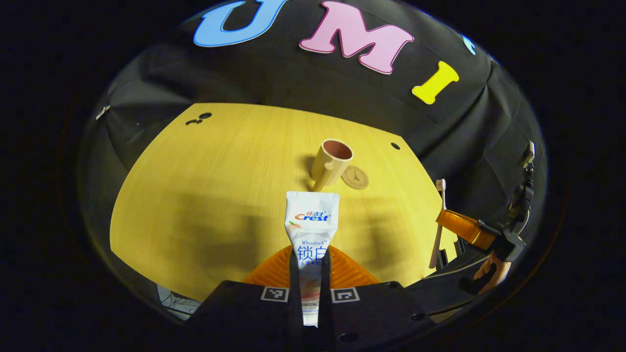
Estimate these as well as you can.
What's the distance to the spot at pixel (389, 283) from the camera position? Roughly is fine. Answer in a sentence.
In camera coordinates, the spot at pixel (389, 283) has a depth of 6 centimetres.
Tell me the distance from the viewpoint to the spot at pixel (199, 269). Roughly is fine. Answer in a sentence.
The distance between the lens and the spot at pixel (199, 269) is 19 centimetres.
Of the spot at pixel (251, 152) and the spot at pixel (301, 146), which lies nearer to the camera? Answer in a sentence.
Of the spot at pixel (251, 152) and the spot at pixel (301, 146), the camera is closer to the spot at pixel (251, 152).
